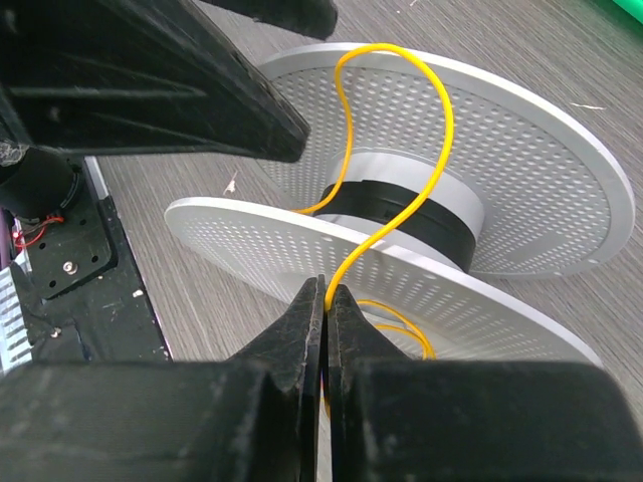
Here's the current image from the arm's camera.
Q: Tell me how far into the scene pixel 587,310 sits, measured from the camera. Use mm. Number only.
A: 278
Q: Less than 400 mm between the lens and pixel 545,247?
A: Yes.
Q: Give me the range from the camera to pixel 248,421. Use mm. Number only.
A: 36
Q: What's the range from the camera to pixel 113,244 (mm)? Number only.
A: 372
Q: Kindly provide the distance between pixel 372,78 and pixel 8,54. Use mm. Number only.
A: 104
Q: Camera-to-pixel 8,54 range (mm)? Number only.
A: 104
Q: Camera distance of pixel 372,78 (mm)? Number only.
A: 151
